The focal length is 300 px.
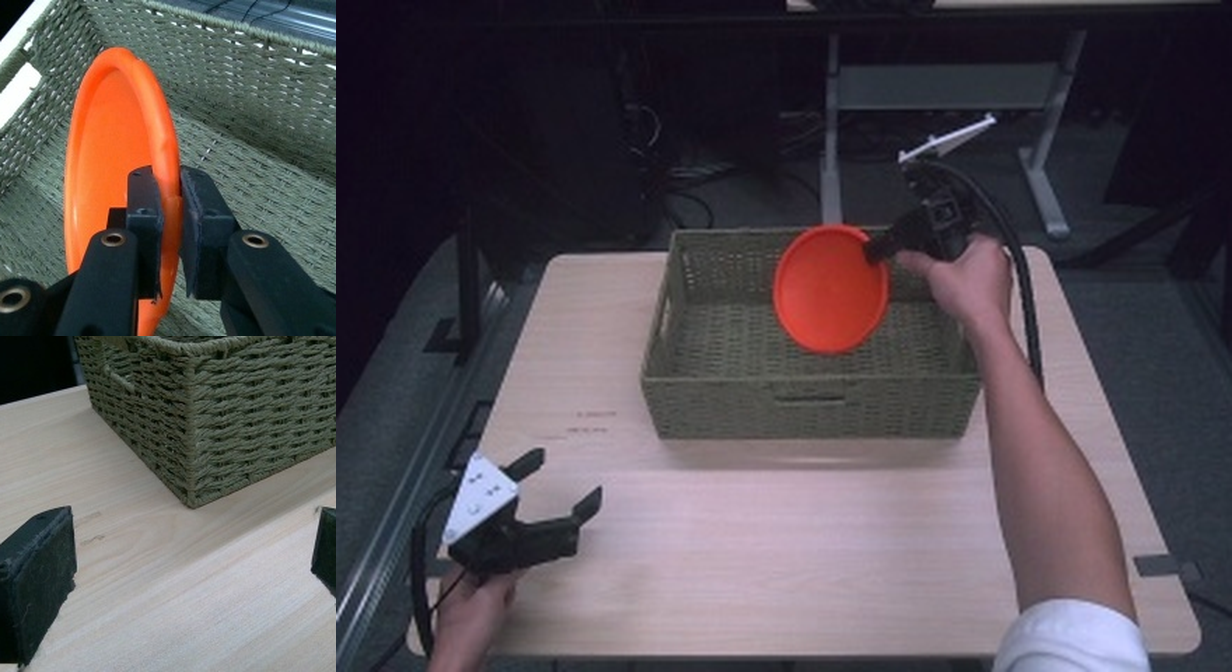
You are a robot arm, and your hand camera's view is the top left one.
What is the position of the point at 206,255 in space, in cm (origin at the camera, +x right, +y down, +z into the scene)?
(0.9, 2.2, 7.7)

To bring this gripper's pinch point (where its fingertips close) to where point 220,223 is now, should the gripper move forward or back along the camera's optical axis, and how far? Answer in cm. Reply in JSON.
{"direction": "back", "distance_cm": 3.6}

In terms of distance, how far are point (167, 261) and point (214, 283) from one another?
18 millimetres

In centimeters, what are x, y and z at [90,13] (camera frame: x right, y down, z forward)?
(-8.6, -17.1, 32.8)

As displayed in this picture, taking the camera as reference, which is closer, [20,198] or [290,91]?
[290,91]

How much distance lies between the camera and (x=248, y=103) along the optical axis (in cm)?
29.7

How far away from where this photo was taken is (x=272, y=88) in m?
0.259

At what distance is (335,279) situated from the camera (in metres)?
0.253

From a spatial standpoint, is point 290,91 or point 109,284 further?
point 290,91

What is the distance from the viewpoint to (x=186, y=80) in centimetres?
33.0

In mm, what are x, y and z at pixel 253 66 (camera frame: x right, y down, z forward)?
(67, -80, 248)

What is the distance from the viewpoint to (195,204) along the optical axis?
8.4 cm

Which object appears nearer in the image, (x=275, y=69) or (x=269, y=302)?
(x=269, y=302)

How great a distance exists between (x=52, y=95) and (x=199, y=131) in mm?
177

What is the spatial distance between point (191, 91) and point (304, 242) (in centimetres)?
19.0

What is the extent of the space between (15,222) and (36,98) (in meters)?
0.148

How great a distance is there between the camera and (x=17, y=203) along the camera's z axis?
353 millimetres

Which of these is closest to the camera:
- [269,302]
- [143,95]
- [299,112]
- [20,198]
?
[269,302]

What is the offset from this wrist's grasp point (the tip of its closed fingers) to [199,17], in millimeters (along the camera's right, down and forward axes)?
(27, -125, 126)

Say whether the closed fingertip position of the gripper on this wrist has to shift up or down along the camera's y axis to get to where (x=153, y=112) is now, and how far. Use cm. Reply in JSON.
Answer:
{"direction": "up", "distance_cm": 2.7}

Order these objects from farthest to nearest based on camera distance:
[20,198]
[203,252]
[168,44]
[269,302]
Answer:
[20,198], [168,44], [203,252], [269,302]

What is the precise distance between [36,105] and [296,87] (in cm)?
26.4

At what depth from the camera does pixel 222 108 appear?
0.331 m

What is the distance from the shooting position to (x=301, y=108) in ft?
0.850

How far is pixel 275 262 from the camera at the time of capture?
0.212 feet

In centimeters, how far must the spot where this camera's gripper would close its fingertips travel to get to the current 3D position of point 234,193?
19.6

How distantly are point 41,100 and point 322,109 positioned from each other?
0.281 metres
